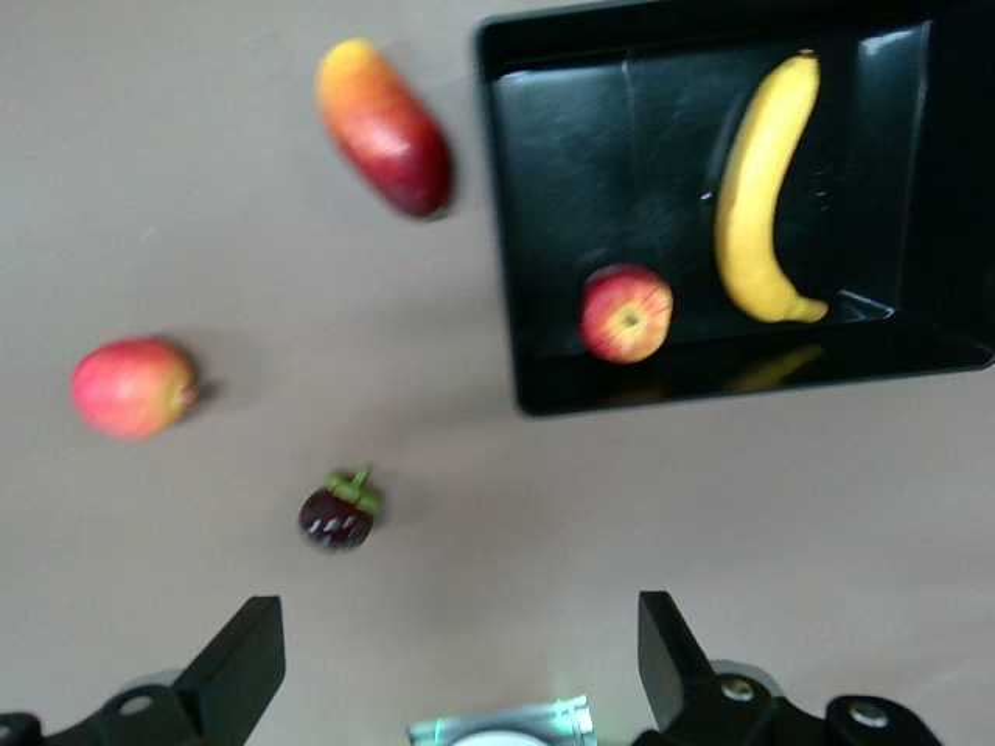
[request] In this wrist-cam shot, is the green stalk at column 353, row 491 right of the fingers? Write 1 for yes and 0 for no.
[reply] 0
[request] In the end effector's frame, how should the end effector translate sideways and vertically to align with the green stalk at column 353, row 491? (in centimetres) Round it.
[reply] left by 12 centimetres and down by 6 centimetres
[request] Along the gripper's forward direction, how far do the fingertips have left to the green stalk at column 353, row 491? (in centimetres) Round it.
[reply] 34 centimetres
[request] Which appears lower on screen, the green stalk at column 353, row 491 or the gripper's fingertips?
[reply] the gripper's fingertips
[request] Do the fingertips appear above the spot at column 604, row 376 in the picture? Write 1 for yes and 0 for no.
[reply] 0
